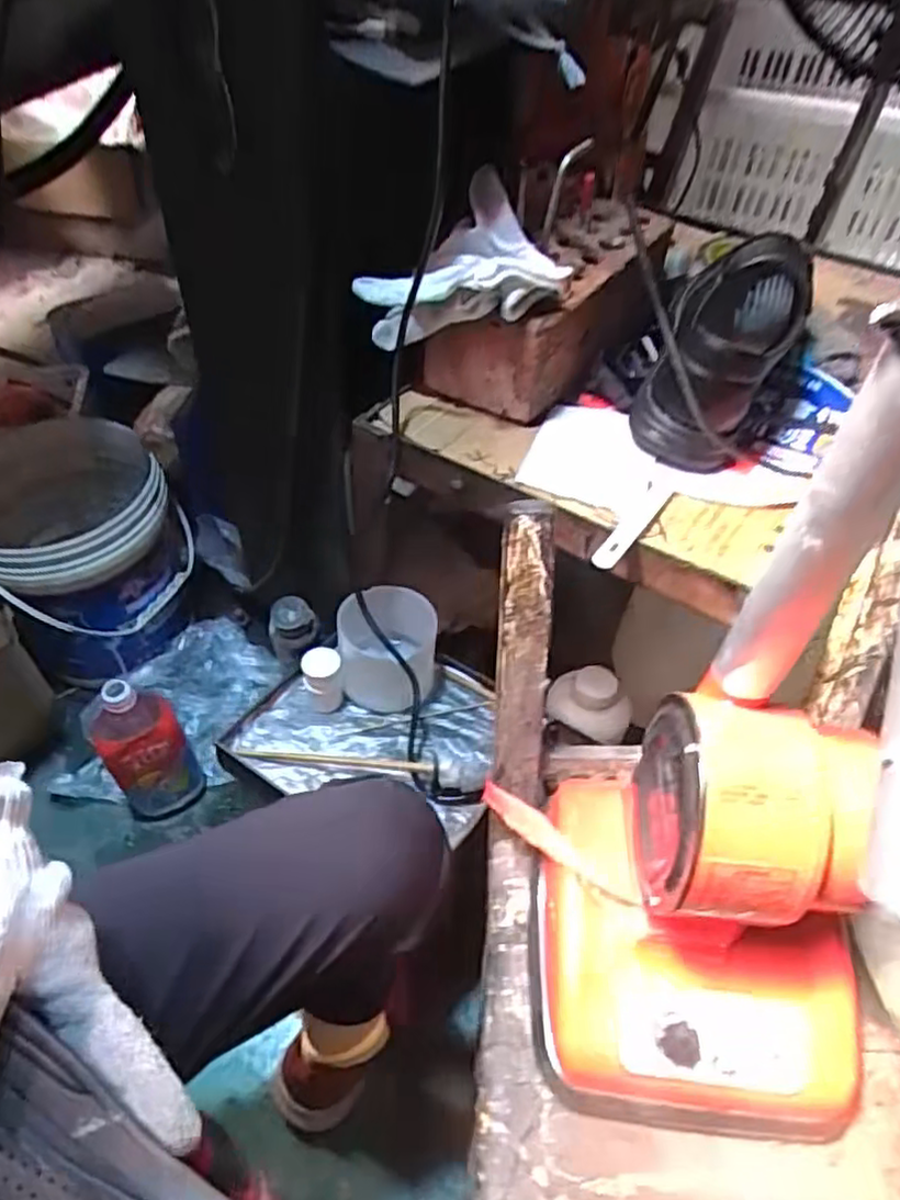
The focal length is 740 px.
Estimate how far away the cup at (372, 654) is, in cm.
68.9
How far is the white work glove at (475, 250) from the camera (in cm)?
55.2
